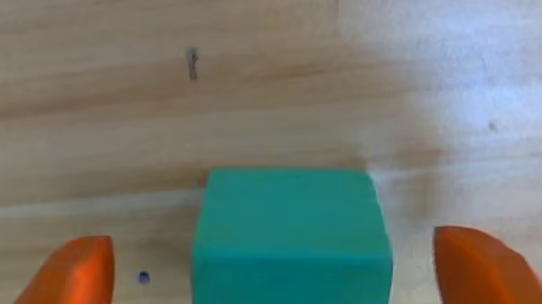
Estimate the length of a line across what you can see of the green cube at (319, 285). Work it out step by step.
Actual size: about 4.0 cm
Edge pixels: (193, 285), (390, 285)
Apparent size = 390 - 193 = 197 px
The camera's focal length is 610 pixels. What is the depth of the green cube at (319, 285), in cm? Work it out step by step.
Distance from the camera = focal length * actual size / apparent size = 610 * 4.0 / 197 = 12.4 cm
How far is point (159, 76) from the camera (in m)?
0.145
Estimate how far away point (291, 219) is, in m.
0.131
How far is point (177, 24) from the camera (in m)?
0.139
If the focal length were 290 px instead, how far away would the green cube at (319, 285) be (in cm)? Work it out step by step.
Distance from the camera = focal length * actual size / apparent size = 290 * 4.0 / 197 = 5.9 cm
